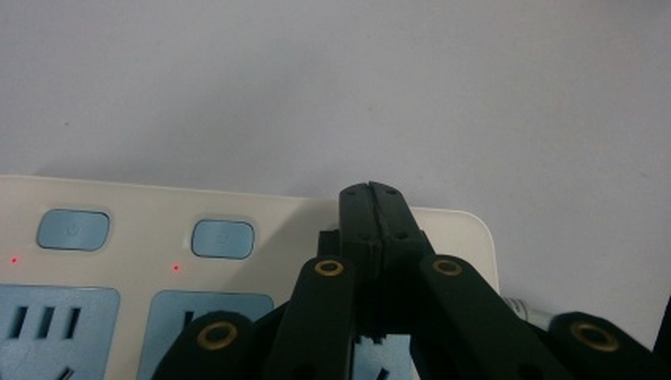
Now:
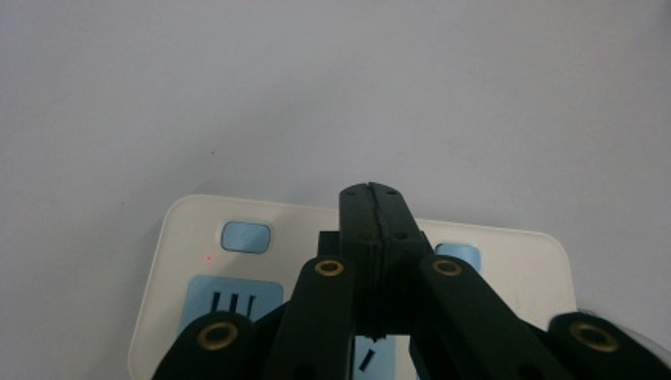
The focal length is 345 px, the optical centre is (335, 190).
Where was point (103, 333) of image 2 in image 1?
out of view
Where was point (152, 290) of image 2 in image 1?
out of view
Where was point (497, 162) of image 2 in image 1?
[425, 131]
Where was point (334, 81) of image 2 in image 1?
[232, 36]
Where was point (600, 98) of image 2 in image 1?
[543, 59]
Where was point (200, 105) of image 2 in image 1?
[53, 63]
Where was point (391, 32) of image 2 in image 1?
out of view
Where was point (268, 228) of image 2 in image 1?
[110, 217]
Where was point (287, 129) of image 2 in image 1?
[168, 93]
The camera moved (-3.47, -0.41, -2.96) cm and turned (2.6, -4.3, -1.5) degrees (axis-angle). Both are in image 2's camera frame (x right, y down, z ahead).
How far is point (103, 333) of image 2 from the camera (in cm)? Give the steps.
Match in image 1: out of view, so can't triangulate
Estimated depth ≈ 14.6 cm
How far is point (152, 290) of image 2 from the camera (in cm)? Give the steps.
Match in image 1: out of view, so can't triangulate
Estimated depth ≈ 12.7 cm
